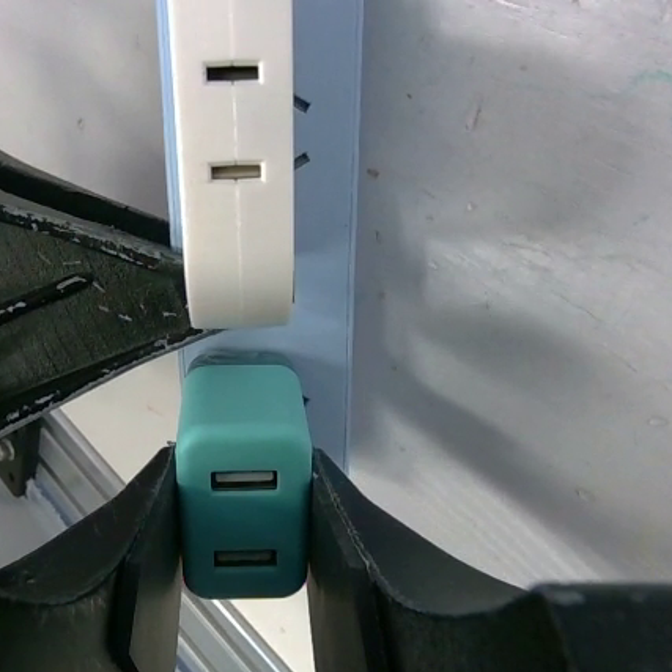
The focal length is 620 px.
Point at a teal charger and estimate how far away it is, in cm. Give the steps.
Location: (244, 447)
Edges: (177, 476), (310, 476)
Apparent size = 310 - 177 = 133 px
True size ≈ 2.6 cm
Distance from the camera = focal length · true size / apparent size = 620 · 2.6 / 133 = 12.1 cm
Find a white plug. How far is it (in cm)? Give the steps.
Location: (230, 46)
Edges: (176, 164), (291, 163)
Apparent size = √((291 - 176)² + (164 - 163)²) = 115 px
True size ≈ 1.9 cm
Distance from the camera = focal length · true size / apparent size = 620 · 1.9 / 115 = 10.2 cm
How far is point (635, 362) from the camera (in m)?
0.13
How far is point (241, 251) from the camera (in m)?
0.11
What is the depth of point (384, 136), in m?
0.16
